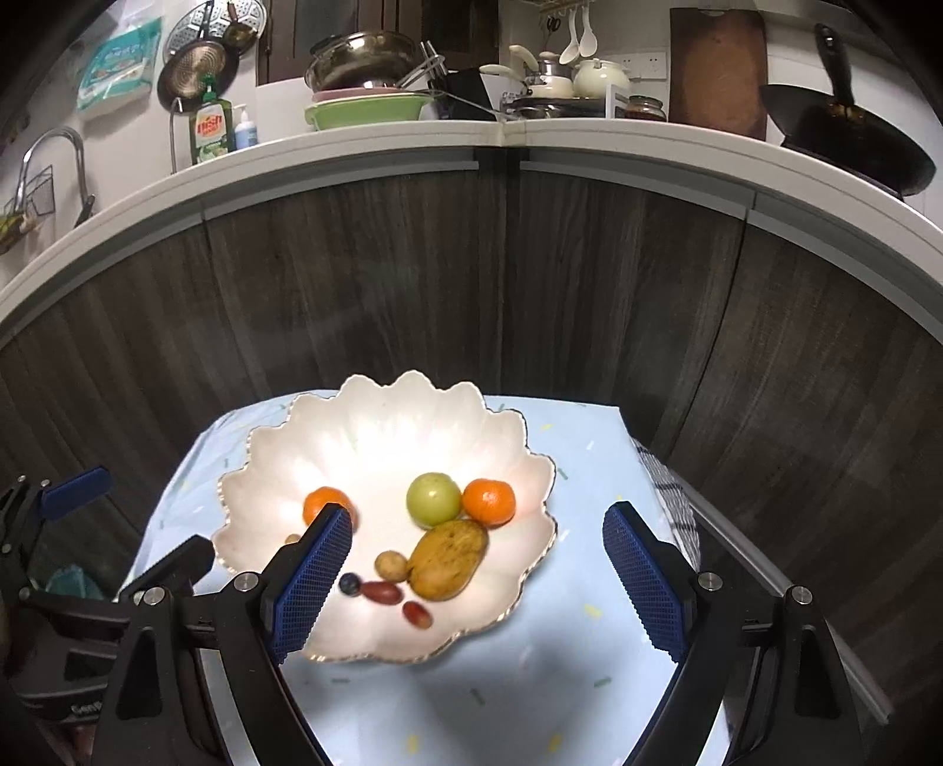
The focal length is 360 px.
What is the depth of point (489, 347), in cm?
67.7
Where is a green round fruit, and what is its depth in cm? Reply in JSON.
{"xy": [434, 498], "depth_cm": 28.3}
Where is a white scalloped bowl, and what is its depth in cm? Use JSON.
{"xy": [368, 440], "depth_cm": 36.6}
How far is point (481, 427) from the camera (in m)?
0.346
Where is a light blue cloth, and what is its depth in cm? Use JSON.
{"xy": [567, 682], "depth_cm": 19.9}
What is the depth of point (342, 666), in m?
0.208
